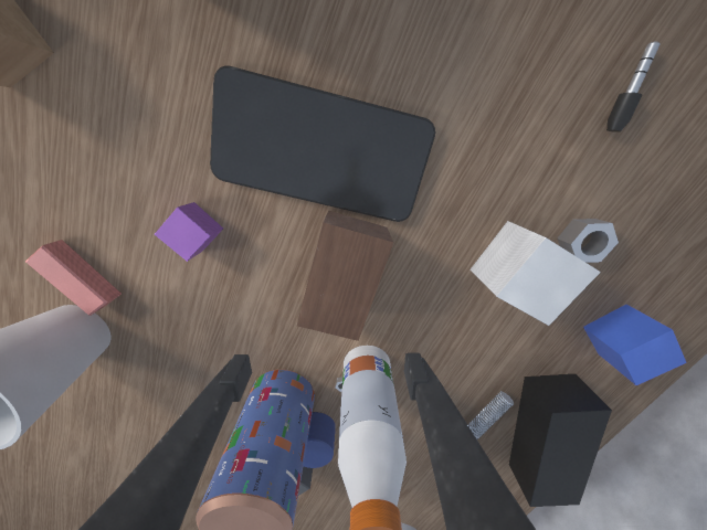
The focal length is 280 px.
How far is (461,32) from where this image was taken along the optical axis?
18.8cm

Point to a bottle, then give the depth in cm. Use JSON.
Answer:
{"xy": [370, 441], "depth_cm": 18.8}

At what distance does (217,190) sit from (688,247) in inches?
15.79

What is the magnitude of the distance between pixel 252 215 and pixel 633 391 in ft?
1.403

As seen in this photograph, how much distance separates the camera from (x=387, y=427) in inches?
7.85

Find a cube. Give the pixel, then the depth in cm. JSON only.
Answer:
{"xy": [533, 273], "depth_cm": 19.7}

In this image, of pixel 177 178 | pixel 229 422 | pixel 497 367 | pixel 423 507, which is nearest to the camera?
pixel 177 178

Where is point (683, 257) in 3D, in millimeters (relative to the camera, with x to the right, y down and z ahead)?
(288, -6, 245)

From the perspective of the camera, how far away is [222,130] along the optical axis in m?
0.203

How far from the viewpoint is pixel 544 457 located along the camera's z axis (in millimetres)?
274

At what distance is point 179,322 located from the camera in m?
0.273

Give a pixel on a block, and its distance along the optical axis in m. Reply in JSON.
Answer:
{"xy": [345, 275], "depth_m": 0.206}

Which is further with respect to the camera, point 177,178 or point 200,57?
point 177,178

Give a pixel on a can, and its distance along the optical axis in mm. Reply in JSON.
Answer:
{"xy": [262, 458], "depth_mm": 205}

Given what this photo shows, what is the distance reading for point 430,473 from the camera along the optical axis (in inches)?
13.86

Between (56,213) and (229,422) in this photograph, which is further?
(229,422)

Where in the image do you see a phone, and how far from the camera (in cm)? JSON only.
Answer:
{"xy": [317, 145], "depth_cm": 20.6}

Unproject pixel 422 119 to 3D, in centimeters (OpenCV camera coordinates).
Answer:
(4.9, -10.3, 20.0)

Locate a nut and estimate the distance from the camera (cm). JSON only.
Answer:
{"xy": [595, 243], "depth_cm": 23.4}

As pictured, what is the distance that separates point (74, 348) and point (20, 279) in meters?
0.091

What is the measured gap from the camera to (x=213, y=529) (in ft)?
0.621

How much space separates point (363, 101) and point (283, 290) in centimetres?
16.9

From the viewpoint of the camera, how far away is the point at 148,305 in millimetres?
266
